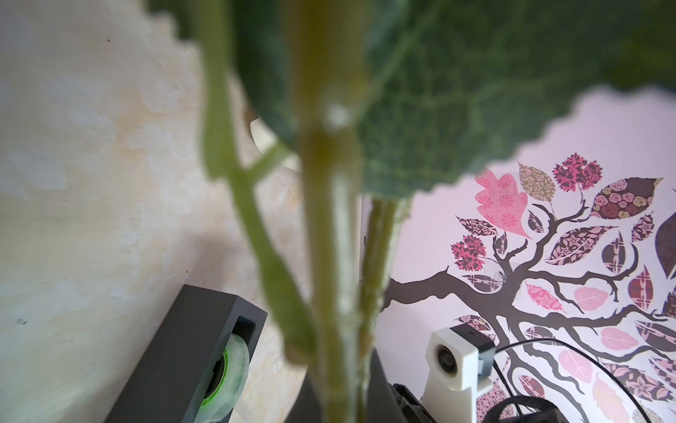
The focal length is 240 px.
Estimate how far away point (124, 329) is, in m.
0.154
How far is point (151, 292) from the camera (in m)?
0.168
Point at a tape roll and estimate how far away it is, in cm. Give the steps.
Location: (224, 392)
Edges: (215, 378), (242, 389)
Size in pixels = √((242 - 215)² + (389 - 378)²) = 29 px
Real size ≈ 1.9 cm
Distance = focal length × real size / size in pixels = 240 × 1.9 / 29 = 15.7 cm
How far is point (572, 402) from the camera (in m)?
0.512
